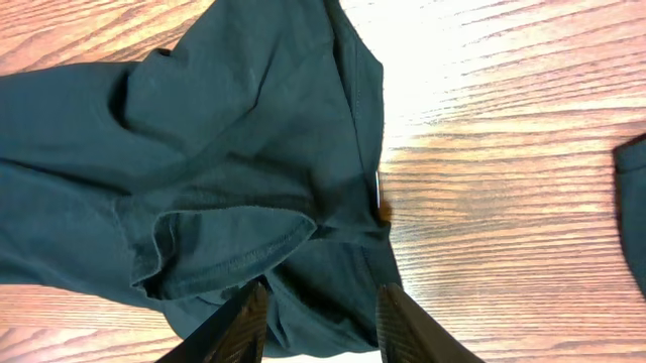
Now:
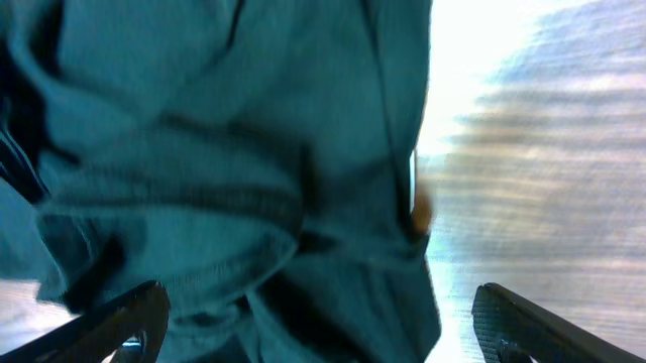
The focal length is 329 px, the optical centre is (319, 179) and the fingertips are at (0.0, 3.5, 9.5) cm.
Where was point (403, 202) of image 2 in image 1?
[372, 203]
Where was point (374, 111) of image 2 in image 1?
[352, 147]
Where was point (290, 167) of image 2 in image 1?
[303, 182]
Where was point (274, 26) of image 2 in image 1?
[285, 95]
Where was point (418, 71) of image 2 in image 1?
[377, 121]
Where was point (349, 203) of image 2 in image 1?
[340, 205]
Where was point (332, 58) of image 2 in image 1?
[324, 115]
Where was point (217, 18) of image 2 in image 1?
[248, 90]
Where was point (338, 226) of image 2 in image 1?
[334, 219]
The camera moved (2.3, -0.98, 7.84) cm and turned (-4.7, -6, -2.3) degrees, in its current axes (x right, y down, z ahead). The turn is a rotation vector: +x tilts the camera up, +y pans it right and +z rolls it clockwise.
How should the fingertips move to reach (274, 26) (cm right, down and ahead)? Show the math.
Same point in image 1: (285, 95)
Lens distortion: small
Corrected for the turn = (285, 95) rotated by (4.7, 6, 2.3) degrees = (323, 65)
Shift in x = 323 - 274 = 49 px
Pixels from centre = 323 - 319 = 4 px
Depth = (focal length * move right - pixels from centre * move ahead) / shift = (329 * 2.3 - 4 * 7.84) / 49 = (756.7 - 31.36) / 49 = 725.34 / 49 = 14.8 cm
Right of the camera = (x - centre x) * depth / focal length = (274 - 319) * 14.8 / 329 = -2.0 cm
Down from the camera = (y - centre y) * depth / focal length = (26 - 179) * 14.8 / 329 = -6.9 cm
From the fingertips = (right, down, depth) - fingertips = (-2.0, -6.9, 14.8) - (0.0, 3.5, 9.5) = (-2.0, -10.4, 5.3) cm
Would the fingertips close on that exact spot? no
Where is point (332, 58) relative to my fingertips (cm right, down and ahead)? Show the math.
Same point in image 1: (324, 115)
Lens distortion: small
Corrected for the turn = (324, 115) rotated by (4.7, 6, 2.3) degrees = (362, 87)
Shift in x = 362 - 332 = 30 px
Pixels from centre = 362 - 319 = 43 px
Depth = (focal length * move right - pixels from centre * move ahead) / shift = (329 * 2.3 - 43 * 7.84) / 30 = (756.7 - 337.12) / 30 = 419.58 / 30 = 14.0 cm
Right of the camera = (x - centre x) * depth / focal length = (332 - 319) * 14.0 / 329 = 0.6 cm
Down from the camera = (y - centre y) * depth / focal length = (58 - 179) * 14.0 / 329 = -5.1 cm
From the fingertips = (right, down, depth) - fingertips = (0.6, -5.1, 14.0) - (0.0, 3.5, 9.5) = (0.6, -8.6, 4.5) cm
Would the fingertips close on that exact spot? no
